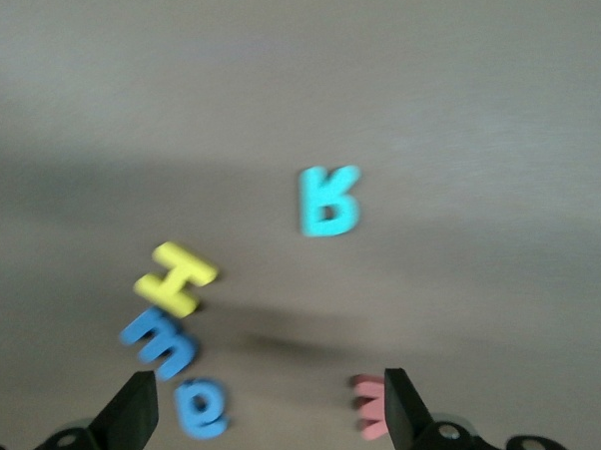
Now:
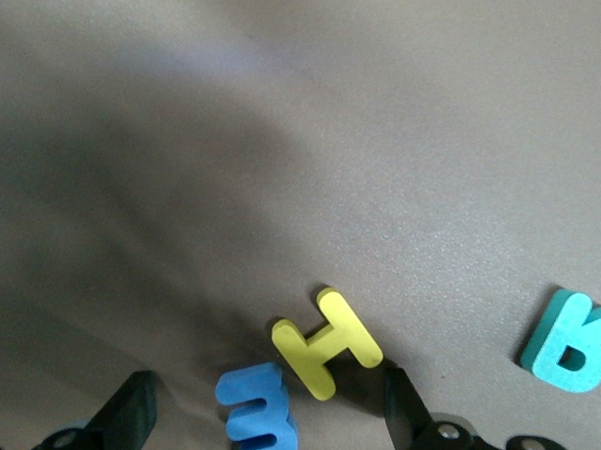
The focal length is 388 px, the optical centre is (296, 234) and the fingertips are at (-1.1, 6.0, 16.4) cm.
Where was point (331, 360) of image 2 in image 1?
[184, 286]
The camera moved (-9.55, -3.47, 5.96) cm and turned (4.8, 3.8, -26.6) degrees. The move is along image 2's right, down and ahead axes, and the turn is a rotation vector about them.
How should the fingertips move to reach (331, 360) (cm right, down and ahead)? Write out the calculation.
In image 1: (184, 286)
Lens distortion: small
Corrected for the turn = (184, 286) rotated by (-4.8, -3.8, 26.6) degrees = (136, 256)
Parallax in x = 136 - 331 = -195 px
Pixels from centre = 136 - 296 = -160 px
Depth = (focal length · move right - pixels from centre · move ahead) / parallax = (388 · (-9.55) - (-160) · 5.96) / (-195) = (-3705.4 - (-953.6)) / (-195) = -2751.8 / (-195) = 14.1 cm
Right of the camera = (x - centre x) · depth / focal length = (331 - 296) · 14.1 / 388 = 1.3 cm
Down from the camera = (y - centre y) · depth / focal length = (360 - 234) · 14.1 / 388 = 4.6 cm
Offset = (right, down, depth) - fingertips = (1.3, 4.6, 14.1) - (-1.1, 6.0, 16.4) = (2.4, -1.4, -2.3) cm
Would the fingertips close on that exact spot? maybe
